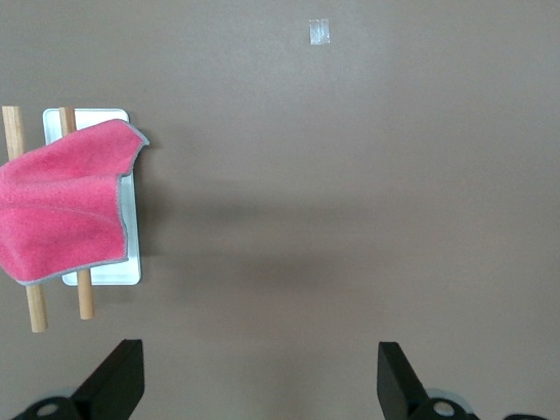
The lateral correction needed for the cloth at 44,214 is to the left.
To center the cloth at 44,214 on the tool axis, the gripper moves 23.6 centimetres left and 2.6 centimetres up.
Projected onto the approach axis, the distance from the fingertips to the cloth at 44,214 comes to 23.7 centimetres.
